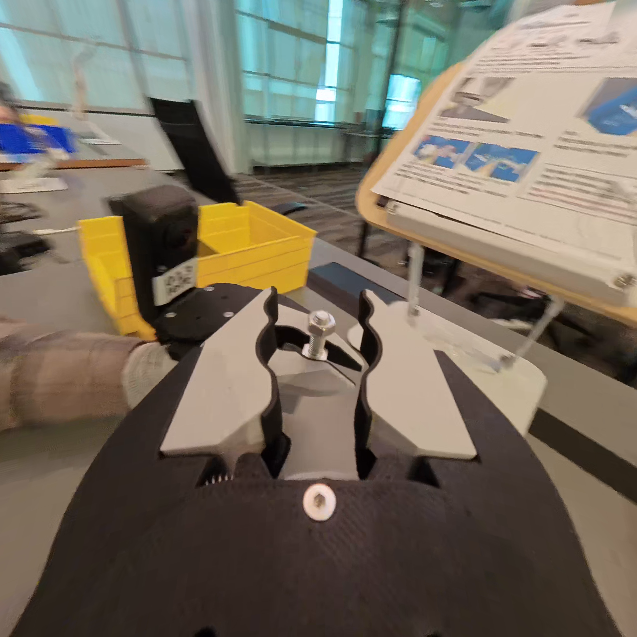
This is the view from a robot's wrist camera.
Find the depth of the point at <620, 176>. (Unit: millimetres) 215 mm
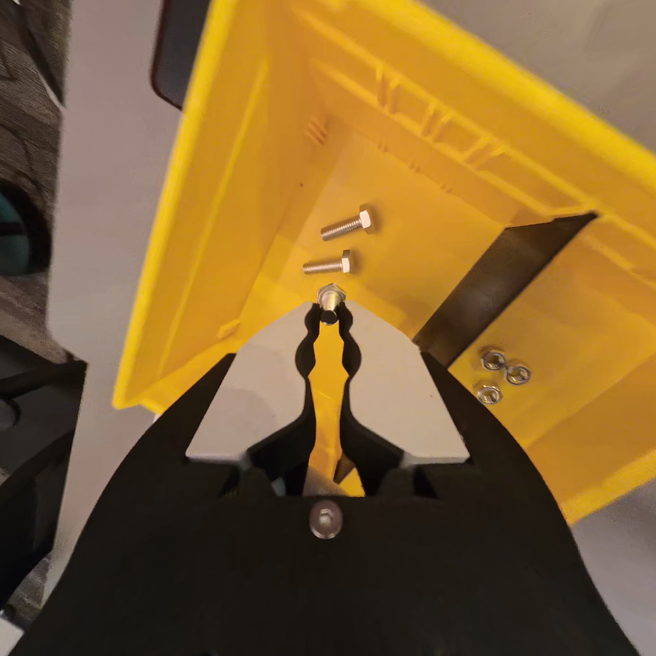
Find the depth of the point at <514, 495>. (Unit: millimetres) 56 mm
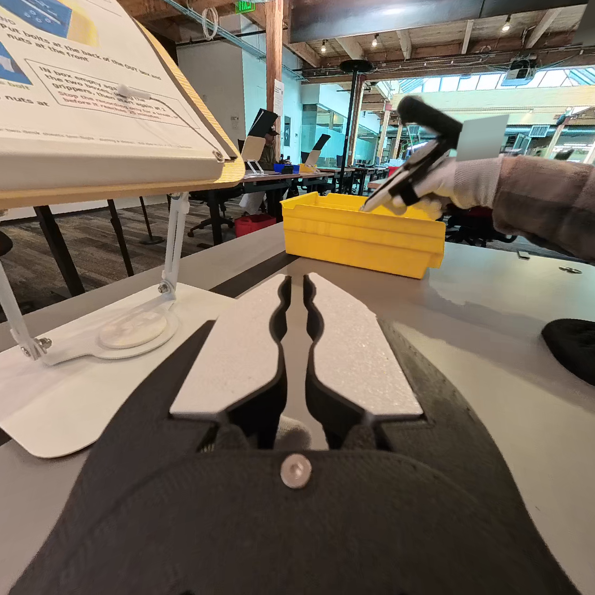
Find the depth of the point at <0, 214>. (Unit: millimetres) 147 mm
